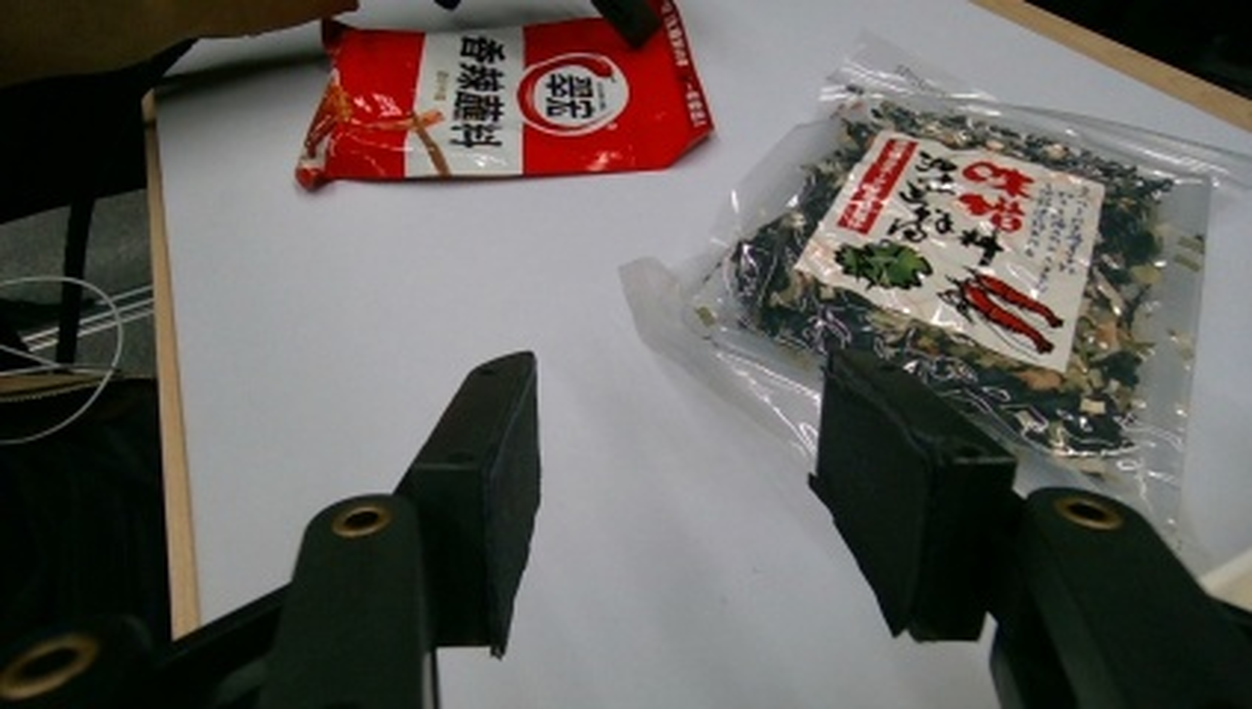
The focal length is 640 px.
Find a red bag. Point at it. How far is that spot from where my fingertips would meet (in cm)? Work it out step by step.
Where the fingertips would meet: at (676, 392), depth ≈ 11.2 cm
Red bag: at (535, 98), depth ≈ 36.3 cm
Ahead = object depth − fingertip depth = 36.3 − 11.2 = 25.1 cm
Right of the fingertips ≈ -5.9 cm
Down from the fingertips ≈ -15.1 cm
Straight-line distance = √(ahead² + right² + down²) = √(25.1² + (-5.9)² + (-15.1)²) = 29.9 cm
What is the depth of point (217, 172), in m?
0.334
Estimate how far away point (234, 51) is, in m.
0.416
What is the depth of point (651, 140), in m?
0.333
